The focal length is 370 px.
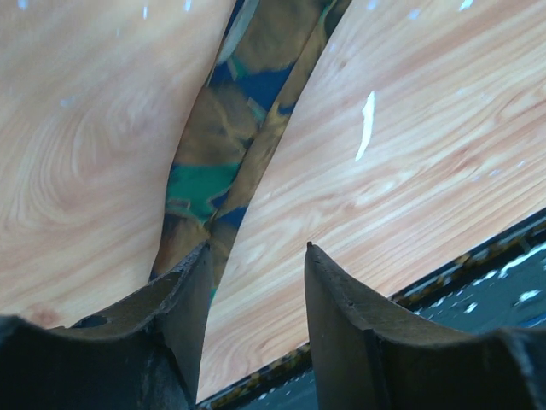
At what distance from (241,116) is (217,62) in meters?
0.025

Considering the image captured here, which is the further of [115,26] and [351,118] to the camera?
[351,118]

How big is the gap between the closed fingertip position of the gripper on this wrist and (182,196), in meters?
0.052

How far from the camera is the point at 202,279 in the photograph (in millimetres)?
114

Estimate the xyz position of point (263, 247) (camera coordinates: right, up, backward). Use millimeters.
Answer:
(-6, -24, -211)

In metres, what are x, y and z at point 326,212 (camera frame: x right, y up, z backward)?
(0.030, -0.004, -0.209)

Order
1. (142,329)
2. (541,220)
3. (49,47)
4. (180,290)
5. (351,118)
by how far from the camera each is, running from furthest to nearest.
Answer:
(541,220) → (351,118) → (49,47) → (180,290) → (142,329)

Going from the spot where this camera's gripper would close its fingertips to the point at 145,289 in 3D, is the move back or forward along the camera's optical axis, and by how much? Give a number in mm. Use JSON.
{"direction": "back", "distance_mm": 54}

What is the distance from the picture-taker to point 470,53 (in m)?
0.186

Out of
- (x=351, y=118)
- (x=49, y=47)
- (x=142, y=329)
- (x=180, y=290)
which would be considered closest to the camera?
(x=142, y=329)

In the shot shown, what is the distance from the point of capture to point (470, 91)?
194mm

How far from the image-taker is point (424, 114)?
0.640ft

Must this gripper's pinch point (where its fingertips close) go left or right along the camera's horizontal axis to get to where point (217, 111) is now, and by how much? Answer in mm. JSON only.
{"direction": "left", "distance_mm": 18}

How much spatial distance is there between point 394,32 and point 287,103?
0.200ft

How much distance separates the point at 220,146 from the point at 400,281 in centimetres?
14.9

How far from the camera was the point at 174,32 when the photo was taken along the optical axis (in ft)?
0.522

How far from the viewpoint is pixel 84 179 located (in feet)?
0.583

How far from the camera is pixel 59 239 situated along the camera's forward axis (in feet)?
0.616

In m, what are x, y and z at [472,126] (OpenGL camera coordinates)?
(0.108, 0.042, -0.203)

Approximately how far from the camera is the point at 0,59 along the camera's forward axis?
0.151 meters

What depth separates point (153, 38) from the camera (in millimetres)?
158

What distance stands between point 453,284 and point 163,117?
0.216m

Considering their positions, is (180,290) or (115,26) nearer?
(180,290)

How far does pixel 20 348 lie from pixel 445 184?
0.726ft

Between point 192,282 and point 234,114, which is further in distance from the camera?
point 234,114

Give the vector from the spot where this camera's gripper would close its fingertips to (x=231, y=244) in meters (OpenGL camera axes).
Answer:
(-0.017, -0.003, -0.054)

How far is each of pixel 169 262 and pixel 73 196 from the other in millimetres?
58
